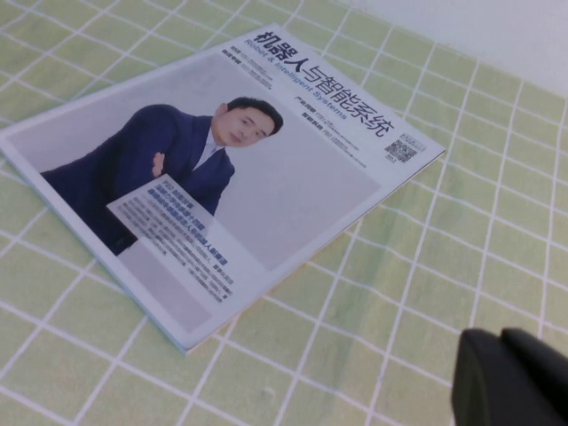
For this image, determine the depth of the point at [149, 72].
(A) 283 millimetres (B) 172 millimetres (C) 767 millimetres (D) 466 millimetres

D

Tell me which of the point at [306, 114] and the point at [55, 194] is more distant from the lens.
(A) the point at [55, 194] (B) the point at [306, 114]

B

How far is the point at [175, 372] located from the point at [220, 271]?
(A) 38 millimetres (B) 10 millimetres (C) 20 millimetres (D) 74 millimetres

D

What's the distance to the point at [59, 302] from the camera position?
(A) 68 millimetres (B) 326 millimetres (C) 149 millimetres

B

